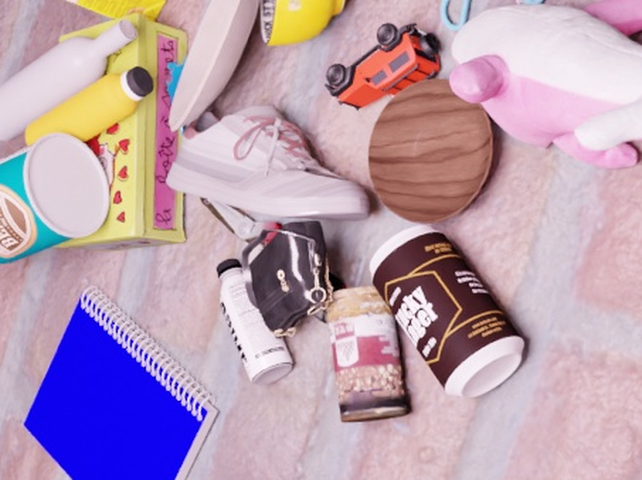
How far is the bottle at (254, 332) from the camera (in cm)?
116.8
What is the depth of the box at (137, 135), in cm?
128.4
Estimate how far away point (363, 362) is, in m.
1.044
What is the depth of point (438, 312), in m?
0.985
